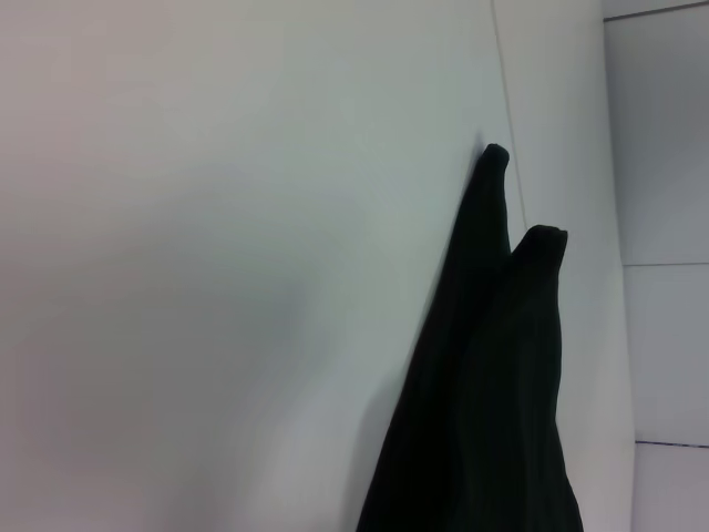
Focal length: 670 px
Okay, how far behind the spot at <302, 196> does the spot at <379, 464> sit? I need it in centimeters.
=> 4.2 cm
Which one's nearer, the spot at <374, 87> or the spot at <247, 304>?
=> the spot at <247, 304>
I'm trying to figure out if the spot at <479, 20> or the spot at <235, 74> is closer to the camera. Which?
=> the spot at <235, 74>
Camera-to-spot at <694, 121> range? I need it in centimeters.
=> 89.6 cm
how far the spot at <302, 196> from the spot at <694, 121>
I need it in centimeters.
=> 87.9 cm
